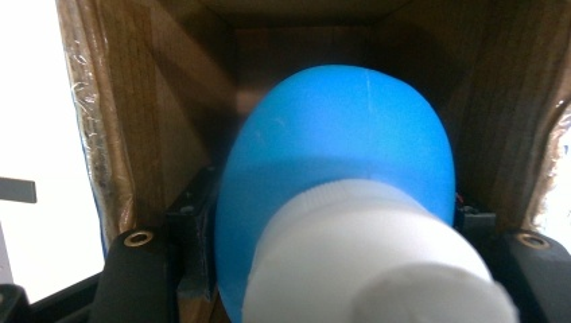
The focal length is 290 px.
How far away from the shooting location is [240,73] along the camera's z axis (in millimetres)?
211

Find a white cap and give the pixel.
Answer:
(376,263)

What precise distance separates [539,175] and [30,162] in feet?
1.044

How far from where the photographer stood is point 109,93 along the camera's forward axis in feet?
0.192

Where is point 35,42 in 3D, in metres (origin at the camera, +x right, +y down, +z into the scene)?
(-0.184, -0.088, 0.214)

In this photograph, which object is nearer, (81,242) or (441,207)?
(441,207)

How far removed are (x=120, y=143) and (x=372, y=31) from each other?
18.6cm

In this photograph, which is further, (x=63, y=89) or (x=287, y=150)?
(x=63, y=89)

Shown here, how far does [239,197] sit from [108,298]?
36mm

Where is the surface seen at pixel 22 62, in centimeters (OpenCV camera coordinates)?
(-19.7, -7.4, 21.8)

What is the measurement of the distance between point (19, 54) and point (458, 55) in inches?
11.27

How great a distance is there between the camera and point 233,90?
0.193m

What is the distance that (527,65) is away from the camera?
0.222 feet

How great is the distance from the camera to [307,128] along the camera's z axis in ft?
0.242

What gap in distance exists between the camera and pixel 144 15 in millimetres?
64

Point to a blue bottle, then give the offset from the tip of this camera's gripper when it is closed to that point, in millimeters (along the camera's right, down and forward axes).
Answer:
(337, 155), offset (2, -8, -40)

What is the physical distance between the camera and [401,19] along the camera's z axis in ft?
0.458

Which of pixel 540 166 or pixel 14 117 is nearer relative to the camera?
pixel 540 166

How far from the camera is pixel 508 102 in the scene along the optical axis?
0.242ft
